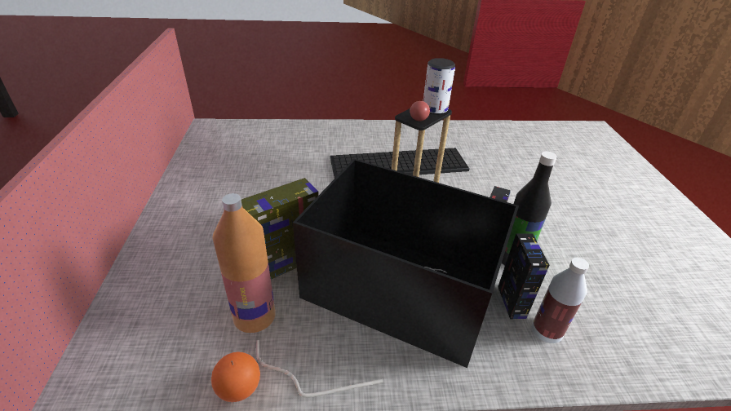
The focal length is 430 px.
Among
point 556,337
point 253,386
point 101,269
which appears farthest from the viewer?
point 101,269

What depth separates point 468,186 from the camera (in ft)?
4.298

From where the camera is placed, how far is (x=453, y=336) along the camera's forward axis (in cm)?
79.3

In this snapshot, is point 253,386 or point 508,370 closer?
point 253,386

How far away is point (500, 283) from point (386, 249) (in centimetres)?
28.3

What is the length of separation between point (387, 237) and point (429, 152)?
0.459 meters

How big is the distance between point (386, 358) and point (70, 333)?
62.5 centimetres

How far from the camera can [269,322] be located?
88.3 cm

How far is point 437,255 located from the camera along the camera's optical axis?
104.6 cm

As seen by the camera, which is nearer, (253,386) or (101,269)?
(253,386)

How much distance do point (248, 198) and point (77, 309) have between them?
1.340 feet

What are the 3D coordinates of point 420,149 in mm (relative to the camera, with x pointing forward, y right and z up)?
(1057, 136, 138)

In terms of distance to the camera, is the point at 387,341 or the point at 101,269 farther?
the point at 101,269

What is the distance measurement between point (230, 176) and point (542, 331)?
3.127 feet

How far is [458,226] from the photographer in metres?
0.968

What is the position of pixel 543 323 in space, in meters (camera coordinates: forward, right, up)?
(0.860, 0.359, -0.238)

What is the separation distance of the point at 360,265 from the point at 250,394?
0.293 meters

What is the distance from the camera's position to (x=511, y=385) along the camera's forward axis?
0.802 metres

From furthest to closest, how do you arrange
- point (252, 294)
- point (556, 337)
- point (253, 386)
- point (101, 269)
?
point (101, 269) → point (556, 337) → point (252, 294) → point (253, 386)

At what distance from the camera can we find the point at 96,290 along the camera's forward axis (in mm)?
936

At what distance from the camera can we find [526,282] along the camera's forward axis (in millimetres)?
849

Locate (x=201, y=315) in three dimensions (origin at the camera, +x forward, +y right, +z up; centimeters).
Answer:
(90.1, -34.5, -23.2)

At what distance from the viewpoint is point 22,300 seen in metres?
0.715
